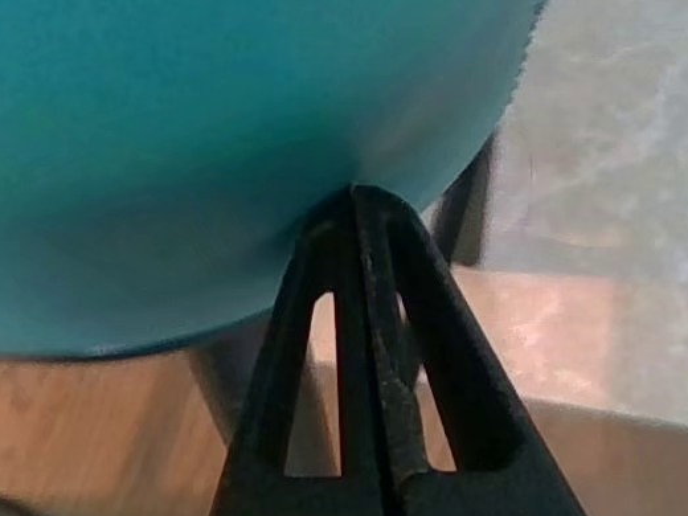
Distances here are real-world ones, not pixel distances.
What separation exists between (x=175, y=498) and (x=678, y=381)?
1.355ft

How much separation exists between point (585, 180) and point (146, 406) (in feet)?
1.458

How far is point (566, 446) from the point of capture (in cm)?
68.8

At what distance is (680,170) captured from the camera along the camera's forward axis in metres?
0.810

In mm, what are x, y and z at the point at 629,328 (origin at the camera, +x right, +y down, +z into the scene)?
(235, 59, 731)

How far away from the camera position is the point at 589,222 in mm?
781

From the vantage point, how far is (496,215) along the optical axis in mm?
788

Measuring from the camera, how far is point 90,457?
2.198 feet

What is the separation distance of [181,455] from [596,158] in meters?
0.466

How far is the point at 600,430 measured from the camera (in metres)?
0.690

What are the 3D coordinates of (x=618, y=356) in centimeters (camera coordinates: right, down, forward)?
(22.3, 8.1, 71.9)

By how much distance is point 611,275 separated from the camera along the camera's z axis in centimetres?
75.4

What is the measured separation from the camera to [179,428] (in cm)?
68.4

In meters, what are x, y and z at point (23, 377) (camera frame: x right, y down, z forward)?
(-0.273, 0.102, 0.702)

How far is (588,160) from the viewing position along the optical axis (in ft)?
2.674
